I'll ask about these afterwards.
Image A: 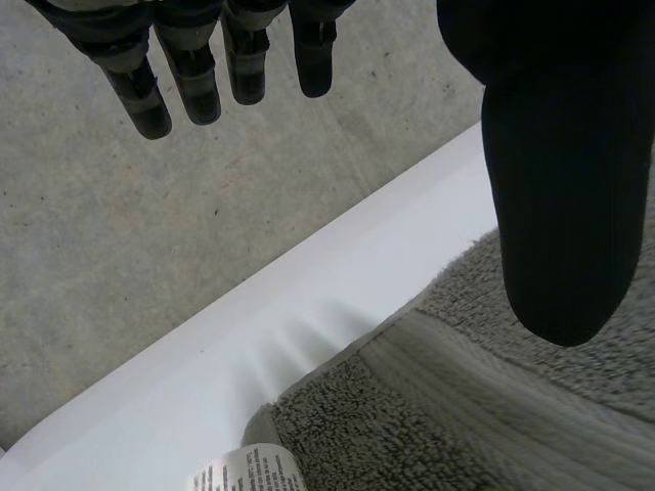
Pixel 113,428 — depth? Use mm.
Close to 358 millimetres.
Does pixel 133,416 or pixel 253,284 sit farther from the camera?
Pixel 253,284 lies farther out.
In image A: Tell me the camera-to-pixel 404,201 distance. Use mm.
That's 498 millimetres.
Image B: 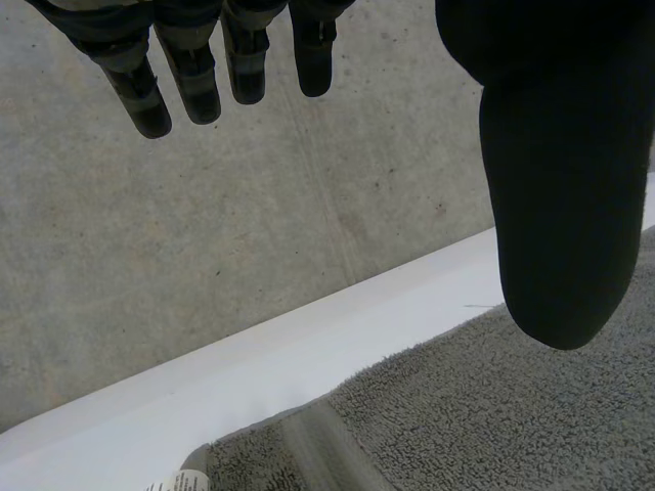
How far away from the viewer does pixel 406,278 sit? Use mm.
Approximately 635 millimetres.
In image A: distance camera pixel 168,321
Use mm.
Somewhere near 527 millimetres.
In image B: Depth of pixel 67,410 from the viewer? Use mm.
I'd estimate 535 millimetres.
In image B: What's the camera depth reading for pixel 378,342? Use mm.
The camera is 443 millimetres from pixel 378,342.
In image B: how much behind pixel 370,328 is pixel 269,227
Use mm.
That's about 171 millimetres.
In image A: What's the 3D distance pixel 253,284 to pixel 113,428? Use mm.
Around 220 millimetres, point to point.
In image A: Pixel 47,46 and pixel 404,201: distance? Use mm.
About 452 millimetres apart.
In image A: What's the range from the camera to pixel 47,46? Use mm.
That's 455 millimetres.
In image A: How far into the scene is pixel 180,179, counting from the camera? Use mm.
Looks like 518 millimetres.
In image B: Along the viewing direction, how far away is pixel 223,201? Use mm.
It's roughly 631 millimetres from the lens.
